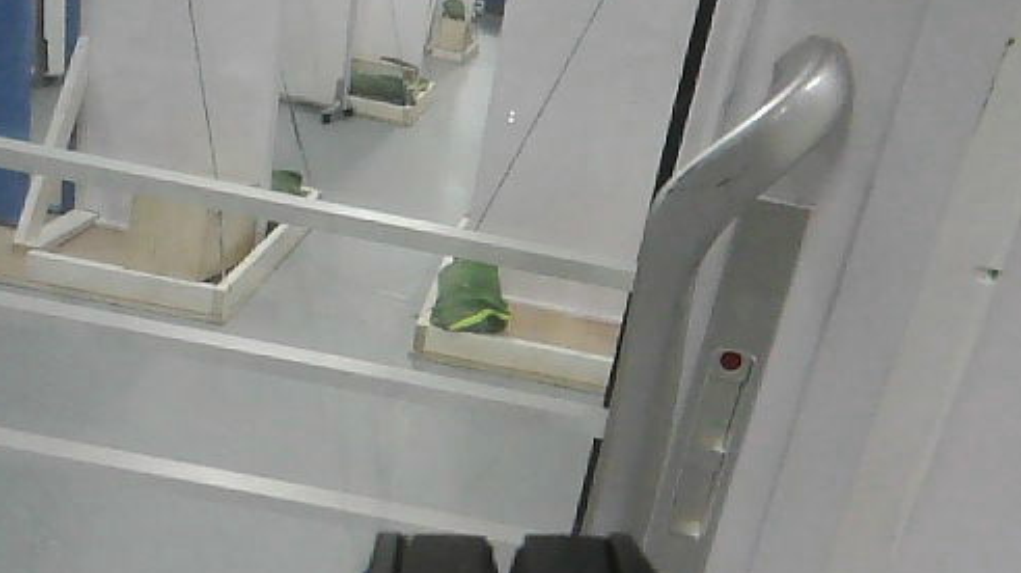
Q1. Hey, how wide's the green bag?
A1. 0.029 metres

Q2. Is the lock plate nearer to the camera than the handle, or the other way round?
A2. The handle

Q3. Camera-to-green bag range?
A3. 0.431 metres

